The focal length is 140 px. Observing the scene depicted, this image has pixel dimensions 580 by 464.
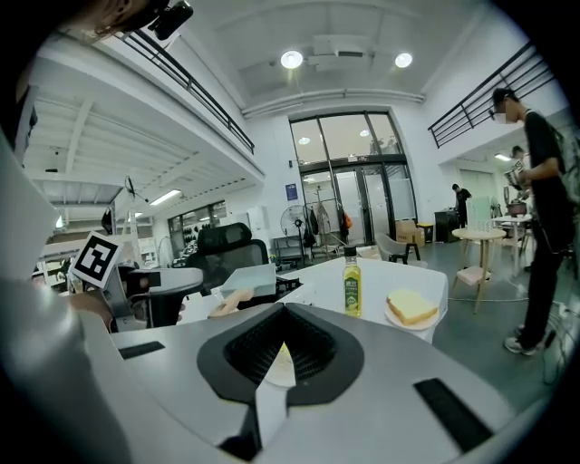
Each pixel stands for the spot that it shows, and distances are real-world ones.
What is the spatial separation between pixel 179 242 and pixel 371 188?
704.5cm

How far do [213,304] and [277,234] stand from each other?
334.6 cm

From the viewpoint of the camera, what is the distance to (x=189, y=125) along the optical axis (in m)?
1.18

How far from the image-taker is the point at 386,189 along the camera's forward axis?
3.41 m

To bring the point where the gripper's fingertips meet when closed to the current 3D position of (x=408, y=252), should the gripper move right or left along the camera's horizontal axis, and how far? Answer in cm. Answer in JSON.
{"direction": "right", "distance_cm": 134.3}

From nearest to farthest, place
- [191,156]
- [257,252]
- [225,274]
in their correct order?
[225,274]
[257,252]
[191,156]

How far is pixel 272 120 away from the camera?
356.6 centimetres

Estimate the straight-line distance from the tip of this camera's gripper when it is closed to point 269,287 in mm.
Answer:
265

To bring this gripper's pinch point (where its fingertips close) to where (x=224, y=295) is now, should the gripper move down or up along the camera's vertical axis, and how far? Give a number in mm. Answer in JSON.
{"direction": "down", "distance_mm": 113}

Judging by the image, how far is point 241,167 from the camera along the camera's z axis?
2557 millimetres

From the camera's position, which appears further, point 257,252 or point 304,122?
point 304,122

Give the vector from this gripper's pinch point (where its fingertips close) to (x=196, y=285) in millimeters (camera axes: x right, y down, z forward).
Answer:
(-116, 15, 55)

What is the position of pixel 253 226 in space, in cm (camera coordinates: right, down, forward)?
(-88.8, -25.7, 361.6)

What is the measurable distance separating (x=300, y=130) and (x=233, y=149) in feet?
9.08

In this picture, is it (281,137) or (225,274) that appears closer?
(225,274)

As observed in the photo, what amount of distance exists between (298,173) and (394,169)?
3011 millimetres

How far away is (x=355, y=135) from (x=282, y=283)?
4984mm

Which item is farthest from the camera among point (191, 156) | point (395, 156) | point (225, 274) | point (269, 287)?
point (395, 156)

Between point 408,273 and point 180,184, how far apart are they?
4375 mm

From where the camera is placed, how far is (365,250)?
10.781ft

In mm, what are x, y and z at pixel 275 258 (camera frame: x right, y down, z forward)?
(-260, 574, 3375)

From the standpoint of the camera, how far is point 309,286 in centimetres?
45.1

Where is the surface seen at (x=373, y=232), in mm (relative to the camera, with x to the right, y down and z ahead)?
(2522, -94, 3573)

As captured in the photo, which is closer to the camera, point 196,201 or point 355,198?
point 355,198

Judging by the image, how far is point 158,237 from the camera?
159.05 inches

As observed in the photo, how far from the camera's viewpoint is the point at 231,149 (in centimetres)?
214.5

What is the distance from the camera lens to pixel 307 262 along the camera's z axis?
11.014ft
